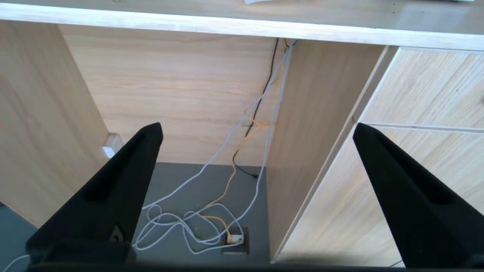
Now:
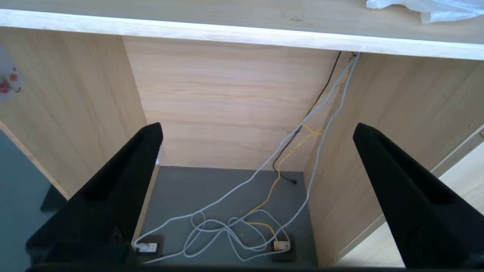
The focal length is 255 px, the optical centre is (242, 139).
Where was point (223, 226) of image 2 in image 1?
[178, 219]
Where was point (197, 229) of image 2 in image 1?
[151, 222]
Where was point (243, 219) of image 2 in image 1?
[199, 213]
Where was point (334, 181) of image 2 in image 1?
[279, 174]
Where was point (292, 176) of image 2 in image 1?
[253, 171]
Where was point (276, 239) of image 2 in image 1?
[228, 233]
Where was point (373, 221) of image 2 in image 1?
[297, 212]
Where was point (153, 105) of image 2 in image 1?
[104, 99]
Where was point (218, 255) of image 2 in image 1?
[170, 247]
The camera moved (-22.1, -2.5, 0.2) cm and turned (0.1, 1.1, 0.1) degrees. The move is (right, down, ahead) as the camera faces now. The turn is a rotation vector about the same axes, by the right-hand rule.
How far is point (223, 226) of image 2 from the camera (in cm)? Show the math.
Match in image 1: (178, 219)
Lens distortion: small
With the camera's turn undone = (178, 219) rotated by (-0.1, -1.1, -0.1) degrees = (173, 220)
Shift in x = 173 − 223 = -50 px
Pixels from centre = 173 − 242 = -69 px
Depth = (focal length × move right − pixels from centre × move ahead) ÷ shift = (255 × (-22.1) − (-69) × 0.2) ÷ (-50) = (-5635.5 − (-13.8)) ÷ (-50) = -5621.7 ÷ (-50) = 112.4 cm
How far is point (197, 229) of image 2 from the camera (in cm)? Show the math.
Match in image 1: (151, 222)
Lens distortion: small
With the camera's turn undone = (151, 222) rotated by (-0.1, -1.1, -0.1) degrees = (146, 223)
Shift in x = 146 − 197 = -51 px
Pixels from centre = 146 − 242 = -96 px
Depth = (focal length × move right − pixels from centre × move ahead) ÷ shift = (255 × (-22.1) − (-96) × 0.2) ÷ (-51) = (-5635.5 − (-19.2)) ÷ (-51) = -5616.3 ÷ (-51) = 110.1 cm
